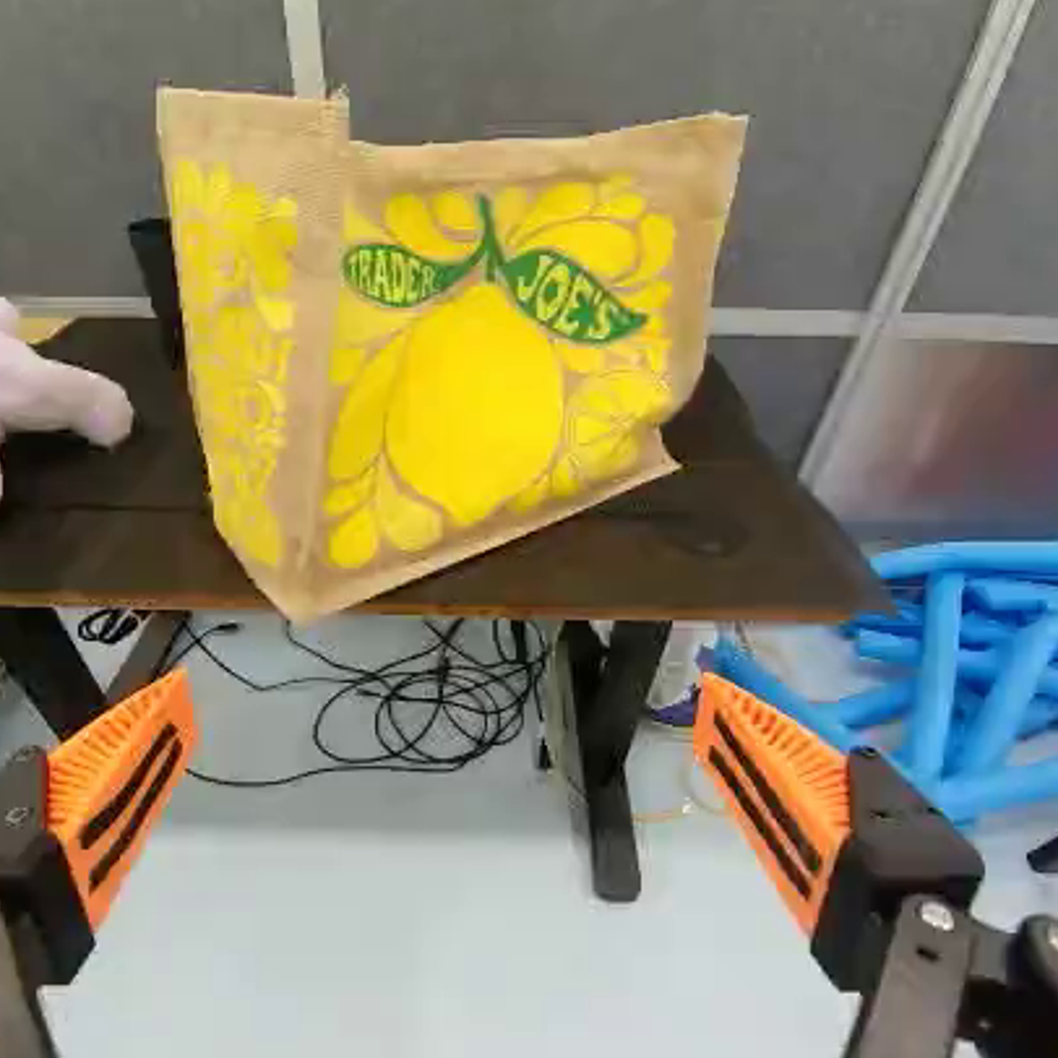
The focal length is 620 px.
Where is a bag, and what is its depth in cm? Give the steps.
Position in the image: (449, 340)
Endpoints: (430, 570), (450, 143)
Apparent span = √((450 − 430)² + (570 − 143)²) = 427 px
Real span ≈ 31.9 cm
Depth = focal length × real span ÷ apparent span = 620 × 31.9 ÷ 427 = 46.3 cm
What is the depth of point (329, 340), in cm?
38.1
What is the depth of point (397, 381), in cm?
47.0
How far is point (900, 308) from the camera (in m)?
0.961
